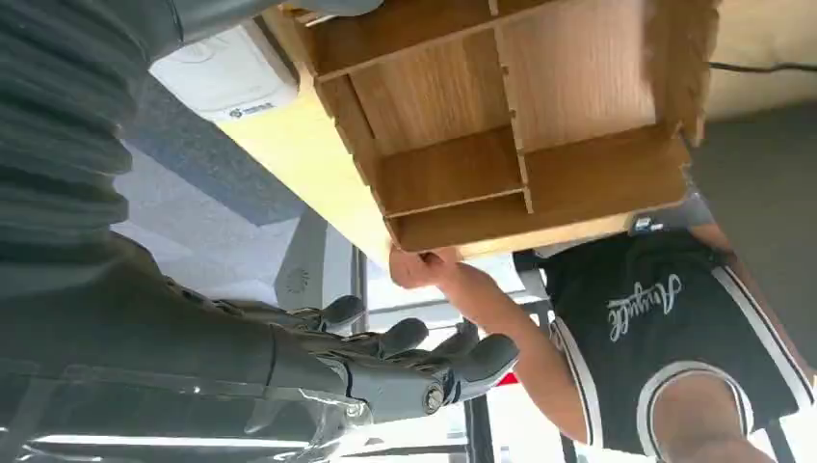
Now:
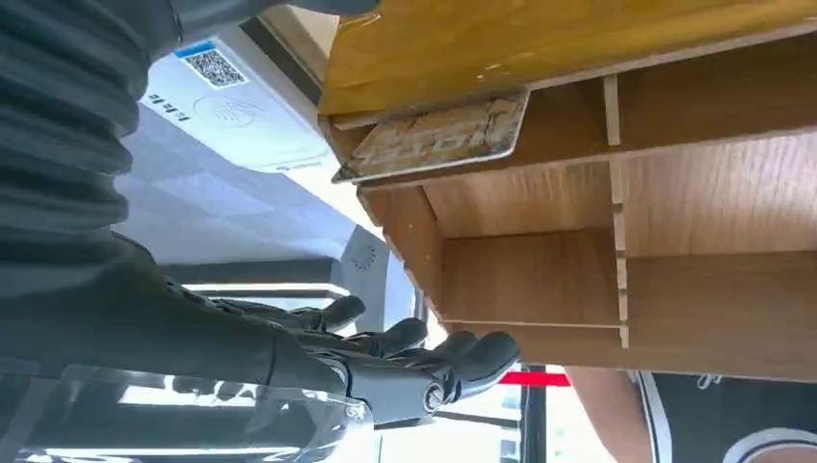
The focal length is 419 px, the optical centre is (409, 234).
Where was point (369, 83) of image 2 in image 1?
out of view
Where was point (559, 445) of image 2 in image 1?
[507, 461]
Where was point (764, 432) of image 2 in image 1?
[663, 370]
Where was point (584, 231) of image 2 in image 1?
[491, 132]
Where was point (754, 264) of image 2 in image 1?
[610, 141]
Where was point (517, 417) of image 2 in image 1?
[464, 441]
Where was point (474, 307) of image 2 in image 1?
[412, 200]
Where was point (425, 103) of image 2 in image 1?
out of view
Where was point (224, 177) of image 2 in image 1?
[139, 221]
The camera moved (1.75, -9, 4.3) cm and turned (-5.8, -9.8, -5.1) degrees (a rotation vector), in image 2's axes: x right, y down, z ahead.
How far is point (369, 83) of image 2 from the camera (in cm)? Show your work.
In image 1: out of view, so can't triangulate
Depth by eye ≈ 15.2 cm
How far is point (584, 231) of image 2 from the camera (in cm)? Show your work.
In image 1: (491, 132)
Lens distortion: small
Without the rotation = (491, 132) rotated by (5.8, 9.8, 5.1) degrees = (584, 91)
Parallax in y = 91 - 231 = -140 px
Pixels from centre = 91 - 234 = -143 px
Depth = (focal length * move down - pixels from centre * move ahead) / parallax = (419 * (-9) - (-143) * 4.3) / (-140) = (-3771 - (-614.9)) / (-140) = -3156.1 / (-140) = 22.5 cm
